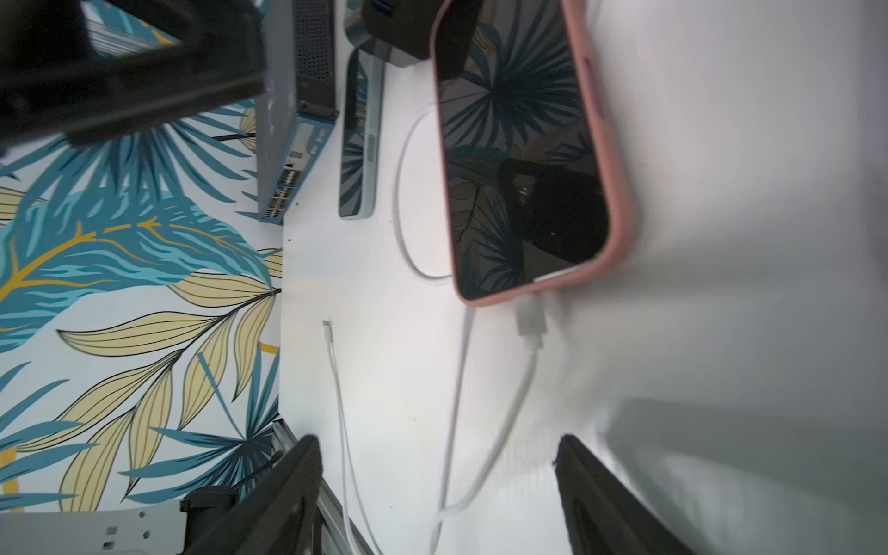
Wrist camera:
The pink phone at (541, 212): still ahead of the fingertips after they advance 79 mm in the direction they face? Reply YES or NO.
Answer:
NO
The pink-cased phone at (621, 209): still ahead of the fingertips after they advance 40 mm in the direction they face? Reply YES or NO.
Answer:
NO
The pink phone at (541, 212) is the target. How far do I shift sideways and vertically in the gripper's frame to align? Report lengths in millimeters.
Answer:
Right 35 mm, up 57 mm
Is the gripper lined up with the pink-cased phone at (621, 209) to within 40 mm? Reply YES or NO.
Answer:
NO
